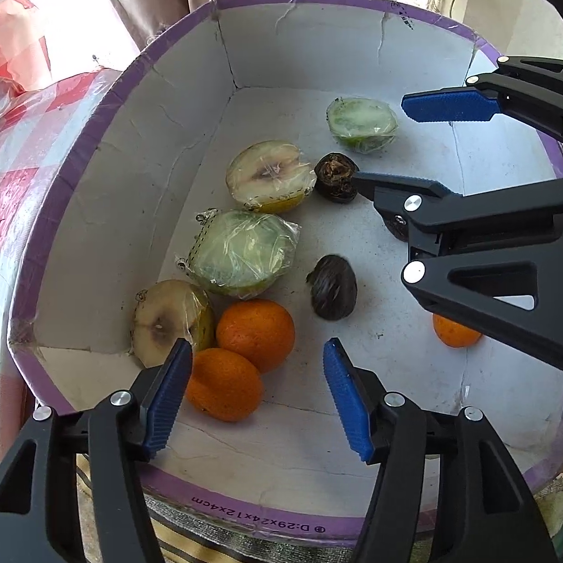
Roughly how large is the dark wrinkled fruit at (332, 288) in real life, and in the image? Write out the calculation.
Real span ≈ 3.9 cm
Opposite edges: (326, 255), (339, 319)
Span in the image = √((339 - 326)² + (319 - 255)²) = 65 px
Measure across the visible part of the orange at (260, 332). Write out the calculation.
Real span ≈ 4.3 cm
Opposite edges: (225, 310), (290, 351)
Span in the image = √((290 - 225)² + (351 - 310)²) = 77 px
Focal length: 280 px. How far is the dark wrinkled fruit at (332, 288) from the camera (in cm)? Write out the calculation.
Distance from the camera = focal length · real span / span in the image = 280 · 3.9 / 65 = 16.8 cm
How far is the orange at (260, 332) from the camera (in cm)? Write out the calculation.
Distance from the camera = focal length · real span / span in the image = 280 · 4.3 / 77 = 15.6 cm
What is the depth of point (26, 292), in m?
0.09
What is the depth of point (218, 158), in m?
0.23
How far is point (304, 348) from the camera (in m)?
0.17
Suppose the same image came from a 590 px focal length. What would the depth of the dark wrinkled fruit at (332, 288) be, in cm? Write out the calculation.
Distance from the camera = focal length · real span / span in the image = 590 · 3.9 / 65 = 35.4 cm
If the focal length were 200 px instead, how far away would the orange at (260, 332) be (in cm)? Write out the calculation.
Distance from the camera = focal length · real span / span in the image = 200 · 4.3 / 77 = 11.2 cm
